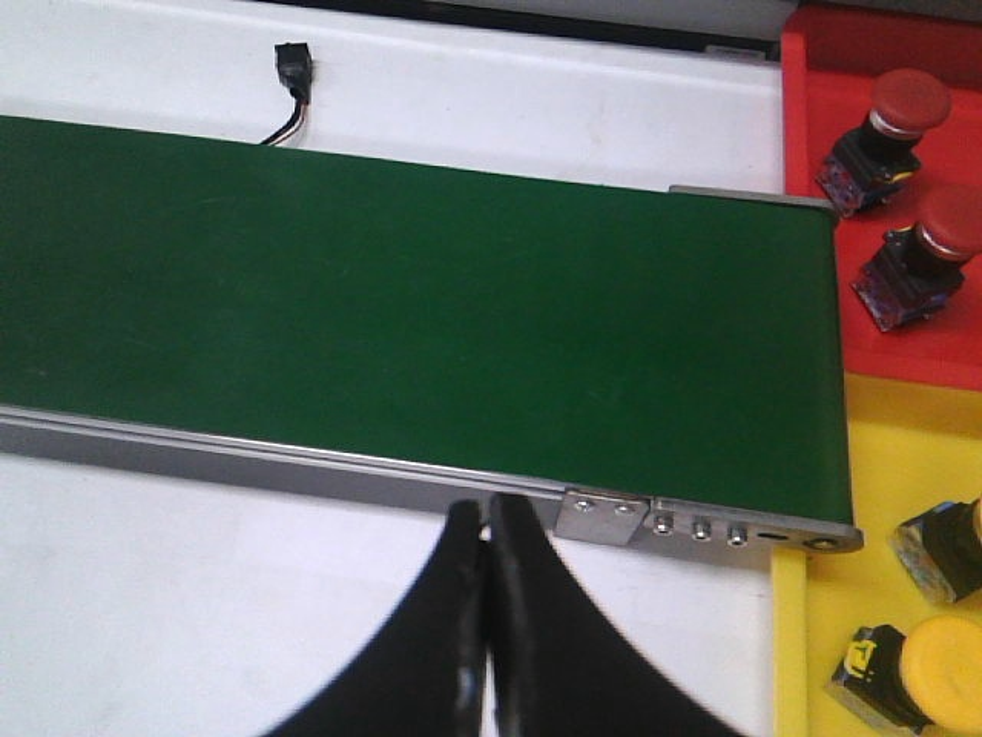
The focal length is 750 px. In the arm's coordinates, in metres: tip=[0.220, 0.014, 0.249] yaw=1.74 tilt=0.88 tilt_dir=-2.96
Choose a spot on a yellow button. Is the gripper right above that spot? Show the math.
Yellow button: at (945, 676)
Spot straight below the gripper: (513, 684)
Gap right in the picture ~ 0.145 m
Gap up in the picture ~ 0.000 m
Picture right, in the arm's axes = (cos(yaw), sin(yaw)) = (cos(1.74), sin(1.74)) = (-0.168, 0.986)
Picture up, in the arm's axes = (-sin(yaw), cos(yaw)) = (-0.986, -0.168)
Move = gap right * picture right + gap up * picture up = 0.145 * (-0.168, 0.986) + 0.000 * (-0.986, -0.168) = (-0.024, 0.143) m
New position = tip + move = (0.220, 0.014) + (-0.024, 0.143) = (0.196, 0.157) m
Length of the move = sqrt((-0.024)**2 + 0.143**2) = 0.145 m
Lined up (within 0.02 m)? 0.145 >= 0.02, so no
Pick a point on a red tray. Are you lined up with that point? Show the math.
Red tray: at (922, 347)
Spot straight below the gripper: (513, 684)
Gap right in the picture ~ 0.216 m
Gap up in the picture ~ 0.163 m
Picture right, in the arm's axes = (cos(yaw), sin(yaw)) = (cos(1.74), sin(1.74)) = (-0.168, 0.986)
Picture up, in the arm's axes = (-sin(yaw), cos(yaw)) = (-0.986, -0.168)
Move = gap right * picture right + gap up * picture up = 0.216 * (-0.168, 0.986) + 0.163 * (-0.986, -0.168) = (-0.197, 0.186) m
New position = tip + move = (0.220, 0.014) + (-0.197, 0.186) = (0.023, 0.200) m
Length of the move = sqrt((-0.197)**2 + 0.186**2) = 0.271 m
Lined up (within 0.02 m)? 0.271 >= 0.02, so no
